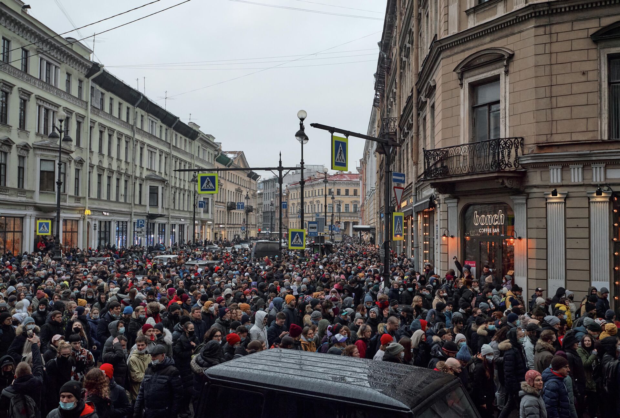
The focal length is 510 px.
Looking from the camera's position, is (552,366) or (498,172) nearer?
(552,366)

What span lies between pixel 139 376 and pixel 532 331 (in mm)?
5991

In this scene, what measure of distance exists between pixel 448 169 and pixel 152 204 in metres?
45.4

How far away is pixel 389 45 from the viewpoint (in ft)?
138

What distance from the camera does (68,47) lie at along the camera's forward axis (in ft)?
129

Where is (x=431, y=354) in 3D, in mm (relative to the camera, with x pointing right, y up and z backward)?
(1830, -2183, -7715)

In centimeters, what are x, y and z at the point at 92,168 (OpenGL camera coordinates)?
(-1867, 347, -4406)

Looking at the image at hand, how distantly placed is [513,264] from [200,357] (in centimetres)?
1273

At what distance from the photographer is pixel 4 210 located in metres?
32.7

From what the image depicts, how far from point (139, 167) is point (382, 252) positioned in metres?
32.3

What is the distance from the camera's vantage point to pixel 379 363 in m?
4.87

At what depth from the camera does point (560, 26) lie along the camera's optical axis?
15.6 meters

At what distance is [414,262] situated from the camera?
91.0ft

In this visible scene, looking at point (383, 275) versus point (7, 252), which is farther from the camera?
point (7, 252)

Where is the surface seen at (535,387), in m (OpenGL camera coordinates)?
(2.63, -2.07, -5.96)

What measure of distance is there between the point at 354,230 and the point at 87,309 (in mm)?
49059

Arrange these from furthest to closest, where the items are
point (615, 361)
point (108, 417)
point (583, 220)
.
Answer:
point (583, 220), point (615, 361), point (108, 417)

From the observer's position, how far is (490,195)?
17391 mm

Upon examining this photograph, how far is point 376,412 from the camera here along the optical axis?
3738 mm

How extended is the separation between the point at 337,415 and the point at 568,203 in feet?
46.0

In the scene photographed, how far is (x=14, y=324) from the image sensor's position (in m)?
9.26

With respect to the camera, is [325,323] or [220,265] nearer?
[325,323]

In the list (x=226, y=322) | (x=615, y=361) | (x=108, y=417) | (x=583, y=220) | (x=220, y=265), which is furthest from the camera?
(x=220, y=265)
